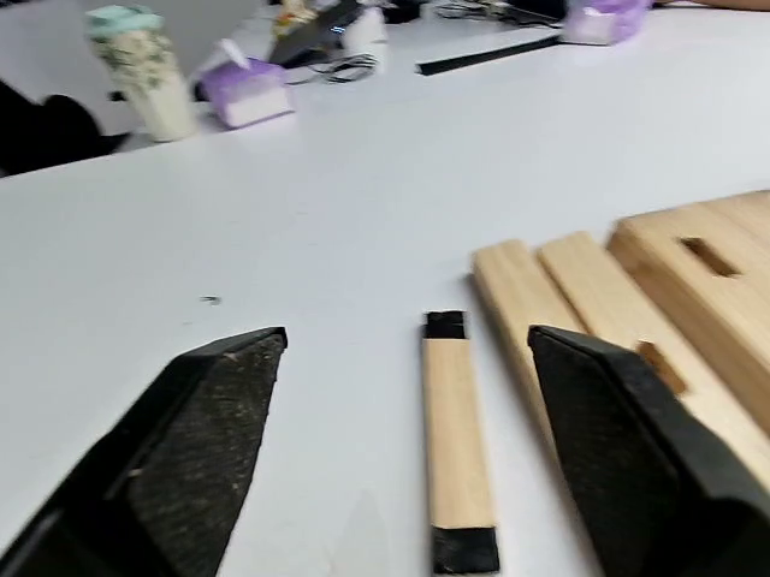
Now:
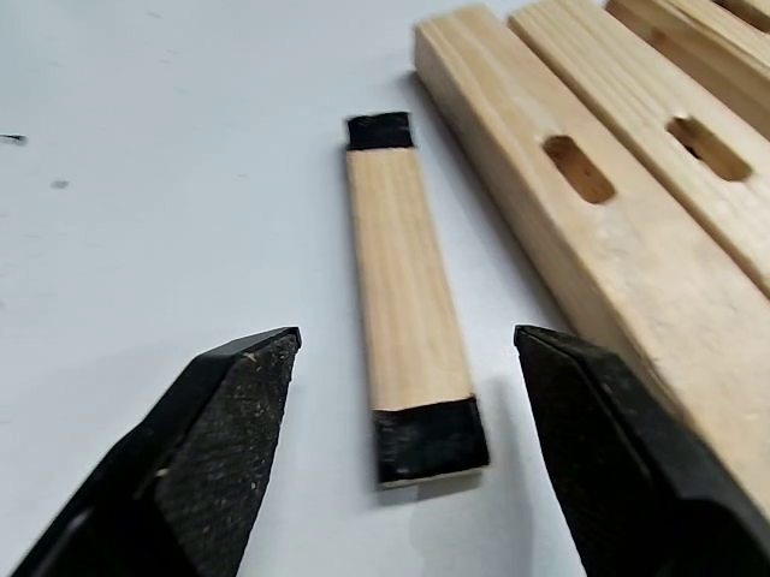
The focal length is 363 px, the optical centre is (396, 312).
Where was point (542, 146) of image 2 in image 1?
hidden
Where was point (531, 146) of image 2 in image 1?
hidden
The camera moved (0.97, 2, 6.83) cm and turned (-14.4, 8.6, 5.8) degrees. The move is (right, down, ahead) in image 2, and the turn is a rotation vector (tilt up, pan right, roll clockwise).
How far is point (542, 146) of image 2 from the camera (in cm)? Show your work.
Same point in image 1: hidden, so can't triangulate
Depth by eye ≈ 12.7 cm
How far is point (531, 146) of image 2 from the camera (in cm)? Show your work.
Same point in image 1: hidden, so can't triangulate
Depth by eye ≈ 12.6 cm
